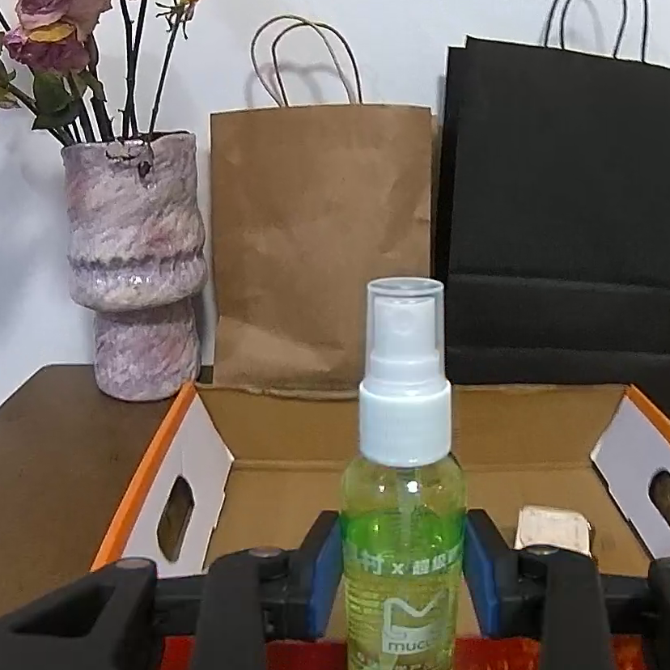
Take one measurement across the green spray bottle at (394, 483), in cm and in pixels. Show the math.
Real size ~ 2.9 cm
Endpoints: (341, 482), (464, 485)
Size in pixels = sqrt((464 - 341)**2 + (485 - 482)**2) = 123 px
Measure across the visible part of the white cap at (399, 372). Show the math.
Real size ~ 1.8 cm
Endpoints: (364, 372), (443, 372)
Size in pixels = 443 - 364 = 79 px
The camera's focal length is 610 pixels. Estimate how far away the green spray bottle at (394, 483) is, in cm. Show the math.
Depth = focal length * real size / size in pixels = 610 * 2.9 / 123 = 14.4 cm
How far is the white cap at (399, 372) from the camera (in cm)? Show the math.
Depth = focal length * real size / size in pixels = 610 * 1.8 / 79 = 13.9 cm
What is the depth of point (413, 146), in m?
0.51
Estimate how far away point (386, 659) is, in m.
0.14
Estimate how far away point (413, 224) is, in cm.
53.3
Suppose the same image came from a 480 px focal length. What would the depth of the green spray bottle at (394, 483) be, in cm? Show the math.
Depth = focal length * real size / size in pixels = 480 * 2.9 / 123 = 11.3 cm
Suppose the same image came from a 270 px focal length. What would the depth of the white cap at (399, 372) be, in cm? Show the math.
Depth = focal length * real size / size in pixels = 270 * 1.8 / 79 = 6.2 cm
